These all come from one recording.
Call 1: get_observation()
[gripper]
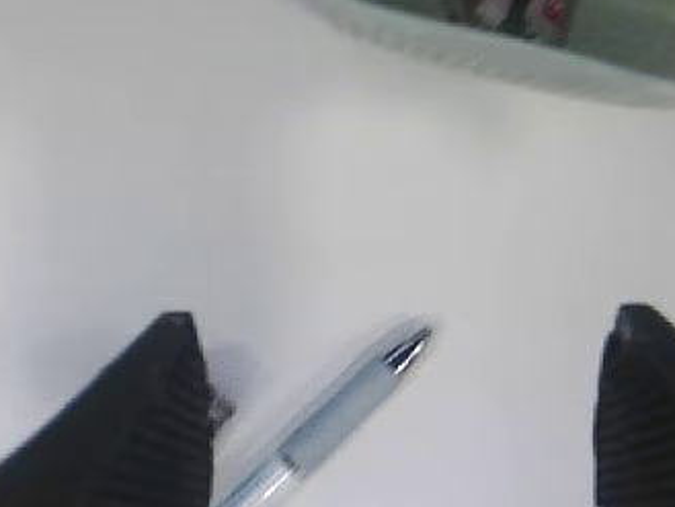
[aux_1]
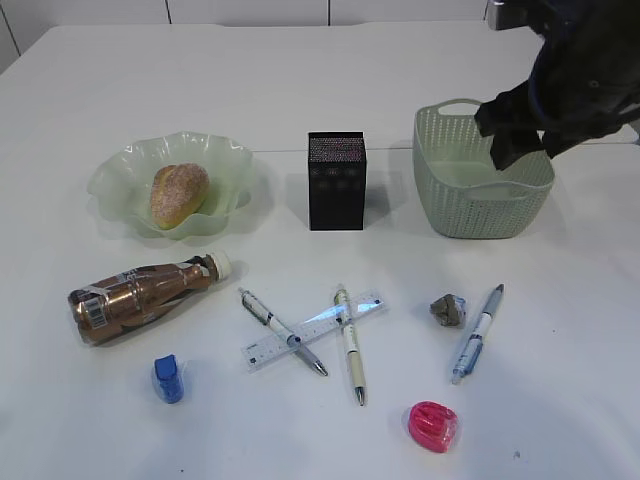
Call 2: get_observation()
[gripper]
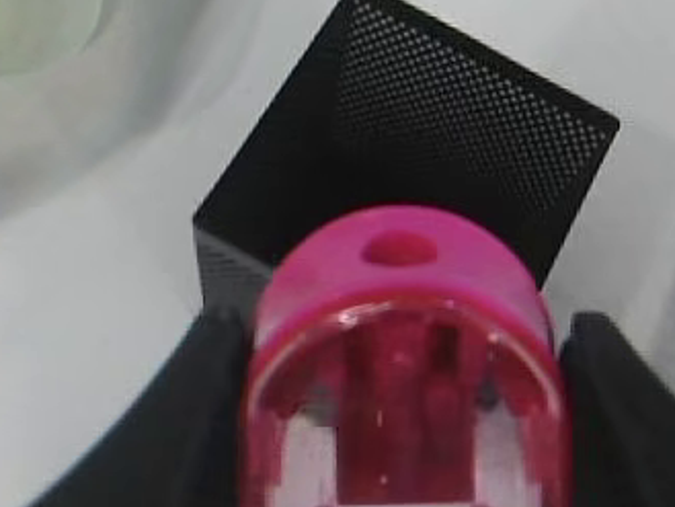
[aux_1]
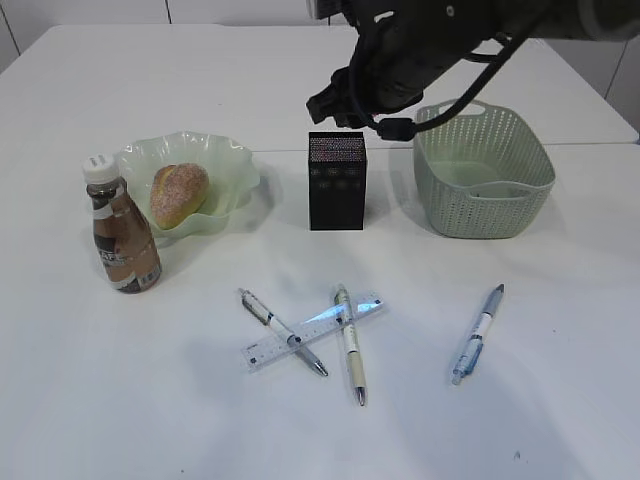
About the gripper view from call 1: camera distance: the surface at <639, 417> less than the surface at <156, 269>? Yes.
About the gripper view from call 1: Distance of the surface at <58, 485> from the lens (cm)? Looking through the camera, the surface at <58, 485> is about 8.6 centimeters away.
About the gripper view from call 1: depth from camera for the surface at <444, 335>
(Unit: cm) The depth of the surface at <444, 335> is 30.3 centimeters.
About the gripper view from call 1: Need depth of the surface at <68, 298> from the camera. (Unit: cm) The surface at <68, 298> appears at a camera distance of 30.3 centimeters.
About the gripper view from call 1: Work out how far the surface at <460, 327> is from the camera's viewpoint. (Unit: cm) Measured from the camera, the surface at <460, 327> is 30.3 centimeters away.
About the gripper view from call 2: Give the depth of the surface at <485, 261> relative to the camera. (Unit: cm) The camera is separated from the surface at <485, 261> by 11.1 centimeters.
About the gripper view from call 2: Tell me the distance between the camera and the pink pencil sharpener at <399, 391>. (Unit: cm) Measured from the camera, the pink pencil sharpener at <399, 391> is 10.3 centimeters away.
